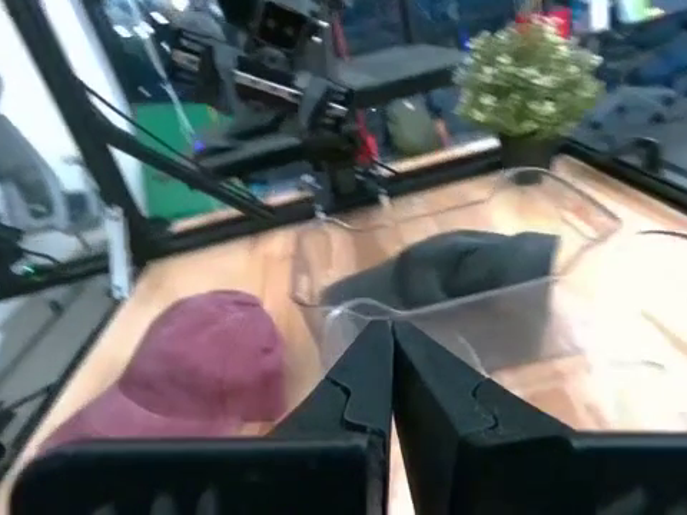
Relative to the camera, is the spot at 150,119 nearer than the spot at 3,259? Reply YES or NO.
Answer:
NO.
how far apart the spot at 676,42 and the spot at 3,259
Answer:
Straight line: 405.6 cm.
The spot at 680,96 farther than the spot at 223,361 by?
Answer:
The gap is 283.7 cm.
